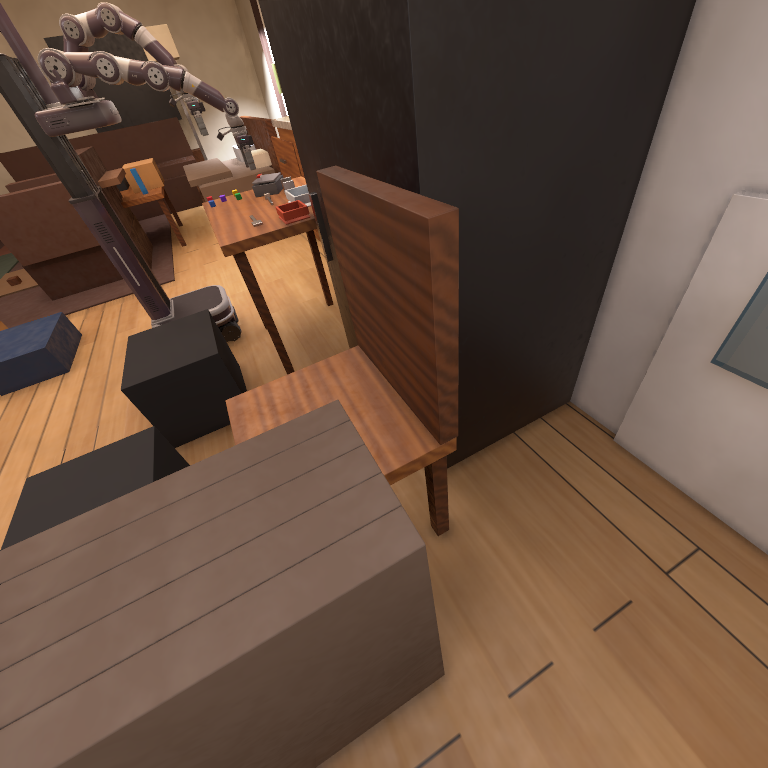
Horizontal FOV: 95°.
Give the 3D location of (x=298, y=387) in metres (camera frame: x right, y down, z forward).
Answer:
(-0.251, 0.010, 1.022)

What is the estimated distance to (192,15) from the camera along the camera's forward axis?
202.16 inches

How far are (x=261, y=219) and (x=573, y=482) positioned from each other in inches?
61.49

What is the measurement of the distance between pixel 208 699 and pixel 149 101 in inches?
292.92

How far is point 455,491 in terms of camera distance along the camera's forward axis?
125.2 cm

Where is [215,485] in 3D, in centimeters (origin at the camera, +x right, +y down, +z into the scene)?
(-21.3, 12.9, 44.1)

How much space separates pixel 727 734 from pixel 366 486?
1.050 m

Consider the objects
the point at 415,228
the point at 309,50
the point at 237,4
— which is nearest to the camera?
the point at 415,228

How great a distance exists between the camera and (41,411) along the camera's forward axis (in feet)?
6.442

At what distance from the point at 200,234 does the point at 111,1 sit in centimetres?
387.7

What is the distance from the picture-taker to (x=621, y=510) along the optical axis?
1122 mm

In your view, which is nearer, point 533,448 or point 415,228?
point 415,228

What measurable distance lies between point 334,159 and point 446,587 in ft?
4.189

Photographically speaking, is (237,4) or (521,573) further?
(237,4)

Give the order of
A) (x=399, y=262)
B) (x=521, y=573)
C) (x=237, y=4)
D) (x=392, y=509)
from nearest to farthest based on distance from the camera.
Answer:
(x=392, y=509) < (x=399, y=262) < (x=521, y=573) < (x=237, y=4)

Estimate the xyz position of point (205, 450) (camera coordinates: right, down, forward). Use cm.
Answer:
(-80.5, 30.0, 156.9)

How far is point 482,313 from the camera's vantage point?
3.044ft

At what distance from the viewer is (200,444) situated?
1.601m

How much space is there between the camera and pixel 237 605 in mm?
334

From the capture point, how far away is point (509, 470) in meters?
1.282

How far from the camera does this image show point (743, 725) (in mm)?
757

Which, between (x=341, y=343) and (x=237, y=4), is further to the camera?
(x=237, y=4)

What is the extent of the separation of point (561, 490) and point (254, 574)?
3.735 ft
